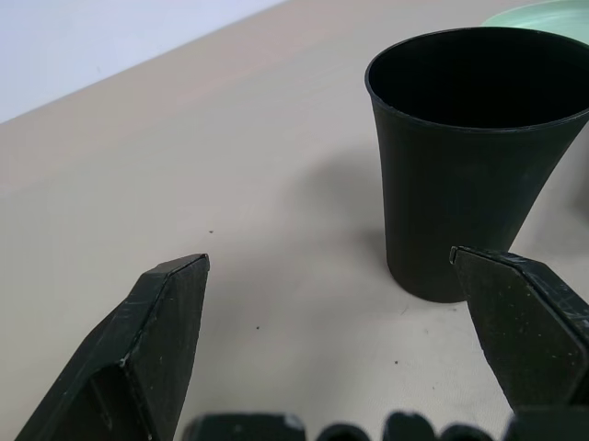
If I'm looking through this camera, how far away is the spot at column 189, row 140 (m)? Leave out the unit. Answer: 0.301
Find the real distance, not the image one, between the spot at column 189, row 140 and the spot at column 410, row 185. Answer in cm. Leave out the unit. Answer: 22.1
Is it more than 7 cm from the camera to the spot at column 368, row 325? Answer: yes
